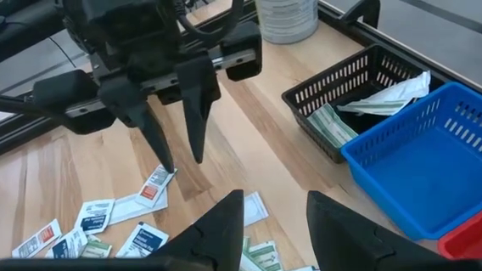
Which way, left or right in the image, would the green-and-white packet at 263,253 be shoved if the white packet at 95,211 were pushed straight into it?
right

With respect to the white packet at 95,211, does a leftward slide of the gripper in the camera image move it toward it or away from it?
toward it

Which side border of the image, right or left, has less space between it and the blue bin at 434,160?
right

